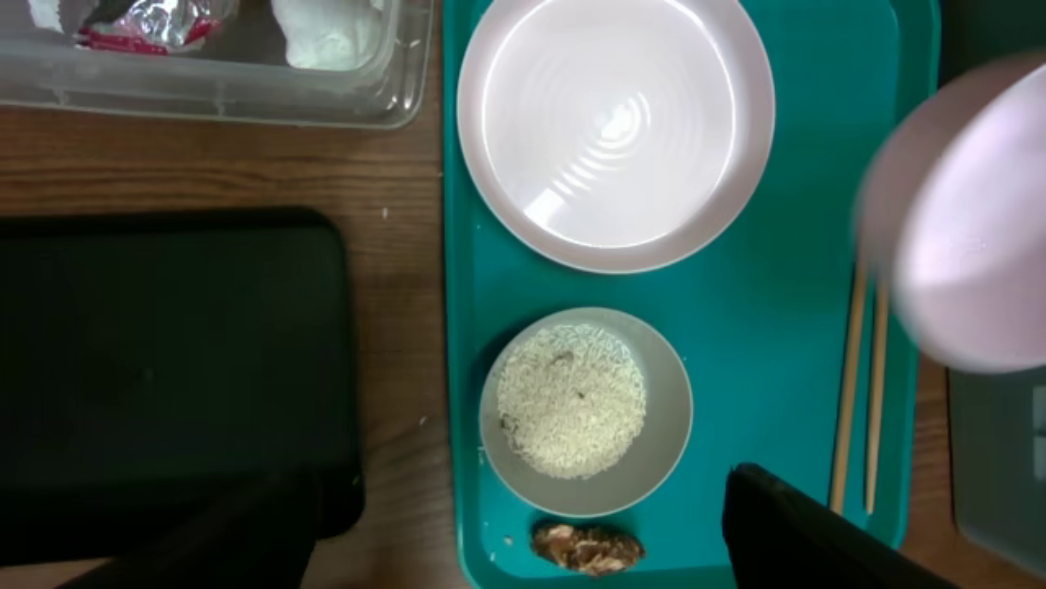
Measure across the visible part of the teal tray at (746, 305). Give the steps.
Physical size ≈ 26.3 cm
Opposite edges: (447, 294), (849, 294)
Apparent size = 849 - 447 = 402 px
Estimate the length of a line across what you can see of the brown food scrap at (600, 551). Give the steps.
Physical size ≈ 7.1 cm
Opposite edges: (531, 546), (644, 555)
Apparent size = sqrt((644 - 531)^2 + (555 - 546)^2) = 113 px
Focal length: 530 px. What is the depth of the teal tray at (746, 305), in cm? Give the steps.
Depth = focal length * physical size / apparent size = 530 * 26.3 / 402 = 34.7 cm
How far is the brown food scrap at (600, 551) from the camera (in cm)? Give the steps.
Depth = focal length * physical size / apparent size = 530 * 7.1 / 113 = 33.3 cm
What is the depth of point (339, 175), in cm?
31.5
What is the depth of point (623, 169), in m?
0.324
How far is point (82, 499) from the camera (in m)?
0.317
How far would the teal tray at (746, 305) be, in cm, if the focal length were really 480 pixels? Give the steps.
Depth = focal length * physical size / apparent size = 480 * 26.3 / 402 = 31.4 cm
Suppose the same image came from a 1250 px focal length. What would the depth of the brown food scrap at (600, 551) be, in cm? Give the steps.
Depth = focal length * physical size / apparent size = 1250 * 7.1 / 113 = 78.5 cm
